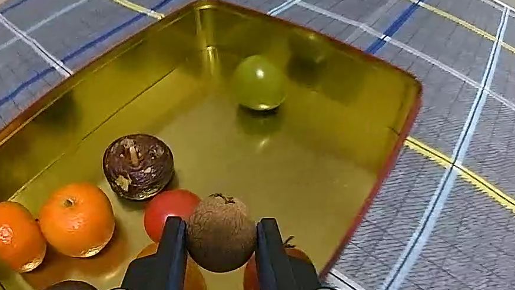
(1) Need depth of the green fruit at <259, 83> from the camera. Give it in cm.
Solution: Approximately 22.2 centimeters
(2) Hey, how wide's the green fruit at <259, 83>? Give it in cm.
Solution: Approximately 3.5 centimeters
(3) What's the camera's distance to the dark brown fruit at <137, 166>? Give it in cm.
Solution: Approximately 19.1 centimeters
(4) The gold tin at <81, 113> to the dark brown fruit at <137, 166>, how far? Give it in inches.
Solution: Approximately 2.6 inches
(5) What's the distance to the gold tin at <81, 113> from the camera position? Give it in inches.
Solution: Approximately 8.8 inches
